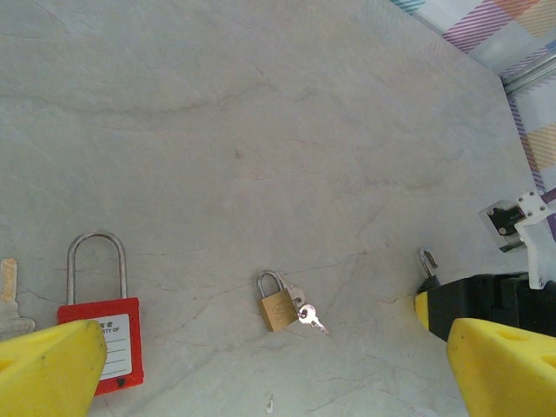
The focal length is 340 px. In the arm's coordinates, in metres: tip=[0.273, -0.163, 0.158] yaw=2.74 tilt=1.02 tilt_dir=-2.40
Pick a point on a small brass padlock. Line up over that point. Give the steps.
Small brass padlock: pixel (276, 307)
Spot straight below the gripper: (142, 353)
Error right in the image ≈ 0.086 m
Error up in the image ≈ 0.032 m
Image right, in the arm's axes = (cos(yaw), sin(yaw)) = (cos(2.74), sin(2.74)) = (-0.920, 0.391)
Image up, in the arm's axes = (-sin(yaw), cos(yaw)) = (-0.391, -0.920)
Move = error right × image right + error up × image up = 0.086 × (-0.920, 0.391) + 0.032 × (-0.391, -0.920) = (-0.092, 0.004) m
Target = tip + move = (0.273, -0.163) + (-0.092, 0.004) = (0.181, -0.159) m
Length of the move = √((-0.092)² + 0.004²) = 0.092 m
Already lined up (within 0.02 m)? 0.092 ≥ 0.02, so no
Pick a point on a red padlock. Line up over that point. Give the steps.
Red padlock: pixel (116, 316)
Spot straight below the gripper: (142, 353)
Error right in the image ≈ -0.020 m
Error up in the image ≈ 0.017 m
Image right, in the arm's axes = (cos(yaw), sin(yaw)) = (cos(2.74), sin(2.74)) = (-0.920, 0.391)
Image up, in the arm's axes = (-sin(yaw), cos(yaw)) = (-0.391, -0.920)
Move = error right × image right + error up × image up = -0.020 × (-0.920, 0.391) + 0.017 × (-0.391, -0.920) = (0.012, -0.023) m
Target = tip + move = (0.273, -0.163) + (0.012, -0.023) = (0.285, -0.186) m
Length of the move = √(0.012² + (-0.023)²) = 0.026 m
Already lined up (within 0.02 m)? 0.026 ≥ 0.02, so no
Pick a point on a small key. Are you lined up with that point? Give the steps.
Small key: pixel (307, 313)
Spot straight below the gripper: (142, 353)
Error right in the image ≈ 0.120 m
Error up in the image ≈ 0.032 m
Image right, in the arm's axes = (cos(yaw), sin(yaw)) = (cos(2.74), sin(2.74)) = (-0.920, 0.391)
Image up, in the arm's axes = (-sin(yaw), cos(yaw)) = (-0.391, -0.920)
Move = error right × image right + error up × image up = 0.120 × (-0.920, 0.391) + 0.032 × (-0.391, -0.920) = (-0.123, 0.017) m
Target = tip + move = (0.273, -0.163) + (-0.123, 0.017) = (0.150, -0.146) m
Length of the move = √((-0.123)² + 0.017²) = 0.124 m
Lined up (within 0.02 m)? 0.124 ≥ 0.02, so no
